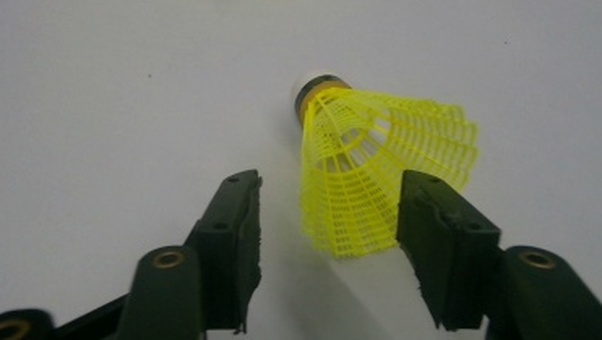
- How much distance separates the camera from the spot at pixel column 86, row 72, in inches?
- Maybe 7.0 in.
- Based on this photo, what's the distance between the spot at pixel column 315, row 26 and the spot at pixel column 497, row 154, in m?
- ~0.127 m
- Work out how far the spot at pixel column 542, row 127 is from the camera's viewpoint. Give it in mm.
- It's about 183 mm away.
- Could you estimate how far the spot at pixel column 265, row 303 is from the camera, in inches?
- Around 4.8 in.
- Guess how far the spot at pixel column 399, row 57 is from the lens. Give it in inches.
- Around 8.1 in.
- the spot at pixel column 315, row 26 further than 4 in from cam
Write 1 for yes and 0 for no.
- 1
